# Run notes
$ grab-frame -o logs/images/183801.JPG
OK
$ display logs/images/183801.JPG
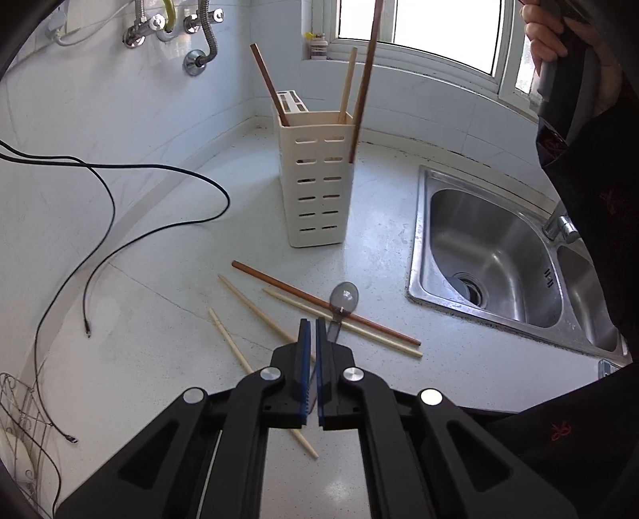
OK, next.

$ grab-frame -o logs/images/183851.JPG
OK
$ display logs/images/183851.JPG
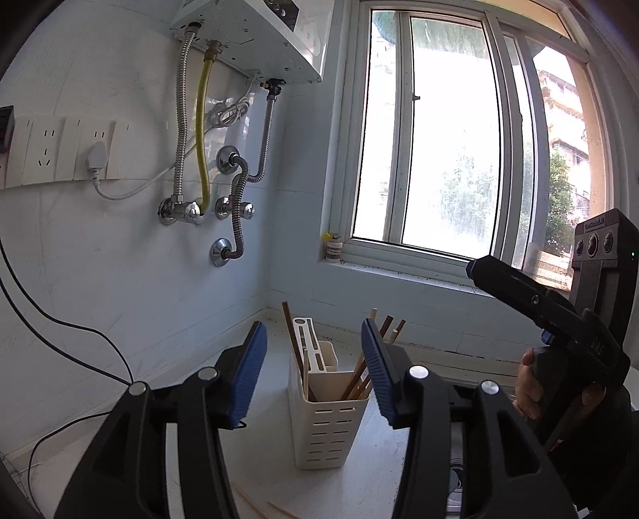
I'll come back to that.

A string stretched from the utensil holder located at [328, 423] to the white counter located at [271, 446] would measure 0.154 m.
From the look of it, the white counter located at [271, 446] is 0.318 m from the camera.
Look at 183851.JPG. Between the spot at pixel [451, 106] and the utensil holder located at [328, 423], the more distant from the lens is the spot at pixel [451, 106].
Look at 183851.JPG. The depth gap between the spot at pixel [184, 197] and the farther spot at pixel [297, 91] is 0.202 m.
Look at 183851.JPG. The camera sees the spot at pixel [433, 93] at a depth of 0.556 m.
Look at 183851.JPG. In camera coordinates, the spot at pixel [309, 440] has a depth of 0.256 m.
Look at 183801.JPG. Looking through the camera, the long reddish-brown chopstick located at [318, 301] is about 0.277 m away.
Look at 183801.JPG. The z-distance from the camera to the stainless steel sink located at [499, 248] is 0.510 m.
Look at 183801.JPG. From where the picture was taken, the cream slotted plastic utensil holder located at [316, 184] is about 0.253 m away.
